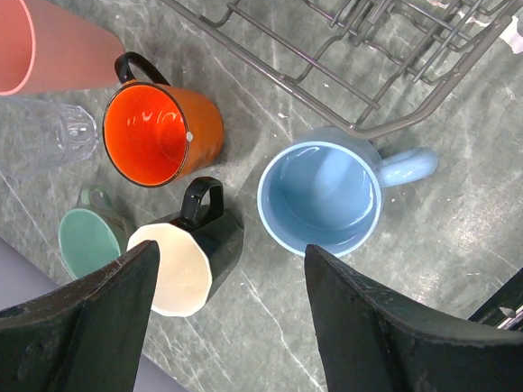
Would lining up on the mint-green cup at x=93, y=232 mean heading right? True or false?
False

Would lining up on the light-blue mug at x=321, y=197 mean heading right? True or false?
True

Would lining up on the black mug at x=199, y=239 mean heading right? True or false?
False

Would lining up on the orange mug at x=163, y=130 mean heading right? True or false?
False

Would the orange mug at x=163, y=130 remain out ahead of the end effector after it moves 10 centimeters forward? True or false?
True

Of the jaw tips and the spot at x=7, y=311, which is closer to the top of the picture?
The jaw tips

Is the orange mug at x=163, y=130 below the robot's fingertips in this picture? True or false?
False

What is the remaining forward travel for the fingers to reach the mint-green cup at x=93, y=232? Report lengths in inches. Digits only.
6.7

